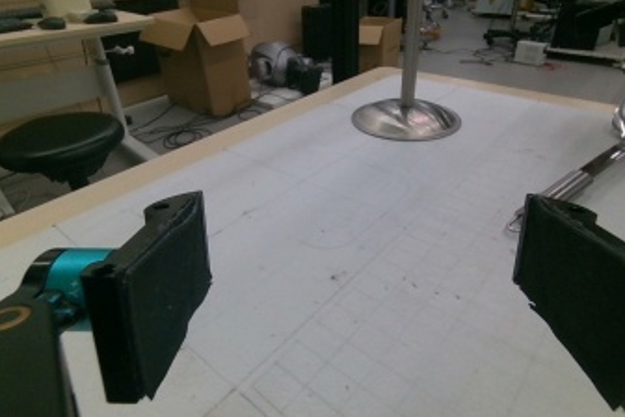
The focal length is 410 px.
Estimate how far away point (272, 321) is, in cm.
27.0
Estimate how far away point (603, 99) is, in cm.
253.3
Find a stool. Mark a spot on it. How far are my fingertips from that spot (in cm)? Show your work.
Where the fingertips would meet: pixel (356, 222), depth ≈ 11.4 cm
Stool: pixel (60, 146), depth ≈ 101.2 cm
Ahead = object depth - fingertip depth = 101.2 - 11.4 = 89.8 cm
Right of the fingertips ≈ -67.0 cm
Down from the fingertips ≈ -13.3 cm
Straight-line distance = √(ahead² + right² + down²) = √(89.8² + (-67.0)² + (-13.3)²) = 112.8 cm
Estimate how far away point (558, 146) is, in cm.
48.8
